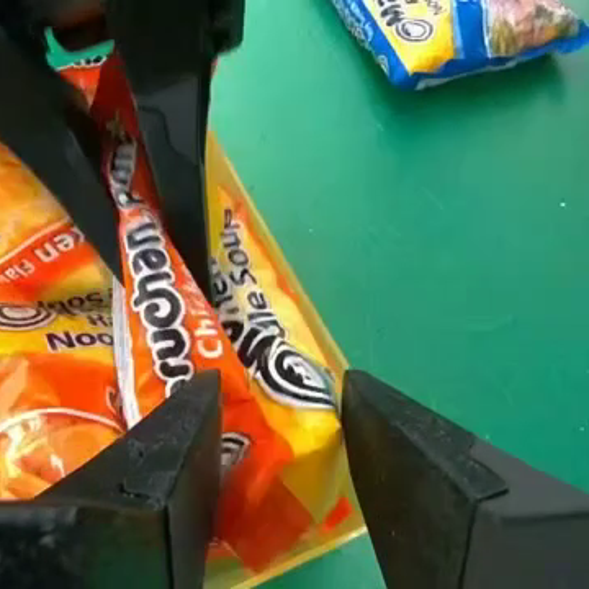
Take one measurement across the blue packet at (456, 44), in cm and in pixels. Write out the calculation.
Physical size ≈ 12.2 cm
Edge pixels: (362, 44), (584, 44)
Size in the image = 584 − 362 = 222 px
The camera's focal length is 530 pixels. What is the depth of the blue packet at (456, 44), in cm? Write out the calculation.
Distance = focal length × physical size / size in the image = 530 × 12.2 / 222 = 29.1 cm
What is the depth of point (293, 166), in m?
0.281
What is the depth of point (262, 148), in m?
0.288
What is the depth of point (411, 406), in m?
0.086
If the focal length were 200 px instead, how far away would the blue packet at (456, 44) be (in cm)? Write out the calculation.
Distance = focal length × physical size / size in the image = 200 × 12.2 / 222 = 11.0 cm
